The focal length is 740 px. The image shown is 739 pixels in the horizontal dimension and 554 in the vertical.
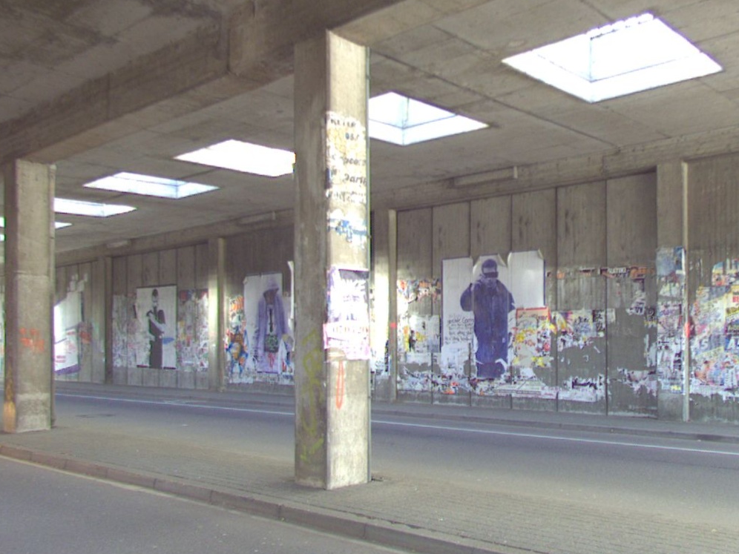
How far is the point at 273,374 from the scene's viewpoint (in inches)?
819

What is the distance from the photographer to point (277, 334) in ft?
67.9

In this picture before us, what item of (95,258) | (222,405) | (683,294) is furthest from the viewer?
(95,258)

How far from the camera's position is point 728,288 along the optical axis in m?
12.1

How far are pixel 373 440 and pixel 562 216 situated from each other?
8833mm

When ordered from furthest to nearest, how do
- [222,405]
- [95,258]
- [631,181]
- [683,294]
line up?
[95,258] → [222,405] → [631,181] → [683,294]

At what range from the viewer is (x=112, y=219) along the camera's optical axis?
21335mm

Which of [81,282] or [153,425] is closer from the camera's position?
[153,425]

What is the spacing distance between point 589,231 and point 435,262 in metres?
3.92

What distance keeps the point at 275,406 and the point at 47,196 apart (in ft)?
26.6

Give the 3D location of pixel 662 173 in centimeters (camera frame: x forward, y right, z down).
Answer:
(1287, 520, -178)

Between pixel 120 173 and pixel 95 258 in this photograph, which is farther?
pixel 95 258

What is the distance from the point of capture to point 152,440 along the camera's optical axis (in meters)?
11.5

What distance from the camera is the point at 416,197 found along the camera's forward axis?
17009mm

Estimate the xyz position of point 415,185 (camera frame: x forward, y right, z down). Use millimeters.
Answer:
(16884, 1083, -1985)

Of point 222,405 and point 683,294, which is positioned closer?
point 683,294

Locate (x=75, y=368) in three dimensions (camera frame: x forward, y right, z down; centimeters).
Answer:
(2953, -1131, 351)

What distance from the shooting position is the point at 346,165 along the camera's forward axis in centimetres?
690

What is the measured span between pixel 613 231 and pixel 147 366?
57.4ft

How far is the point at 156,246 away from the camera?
2503 cm

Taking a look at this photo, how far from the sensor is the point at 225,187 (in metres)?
16.9

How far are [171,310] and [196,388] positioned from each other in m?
2.84

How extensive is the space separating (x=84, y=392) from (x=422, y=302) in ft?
47.0
